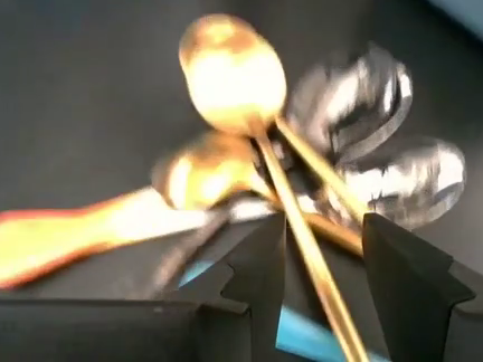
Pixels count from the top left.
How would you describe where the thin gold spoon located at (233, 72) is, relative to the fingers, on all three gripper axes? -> Left by 0.033 m / up by 0.041 m / forward by 0.051 m
